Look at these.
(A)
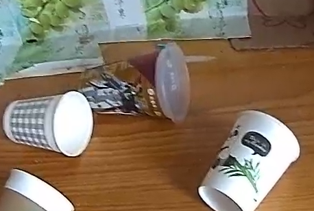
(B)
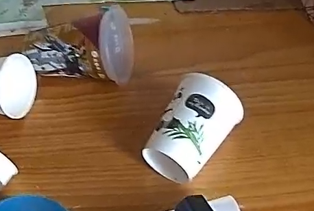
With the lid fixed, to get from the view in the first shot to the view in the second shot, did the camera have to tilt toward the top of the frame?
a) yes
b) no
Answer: b
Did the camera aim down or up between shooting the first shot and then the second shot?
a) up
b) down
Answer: b
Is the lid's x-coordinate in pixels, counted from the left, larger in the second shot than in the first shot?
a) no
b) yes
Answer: a
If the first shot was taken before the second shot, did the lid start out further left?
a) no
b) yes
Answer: a
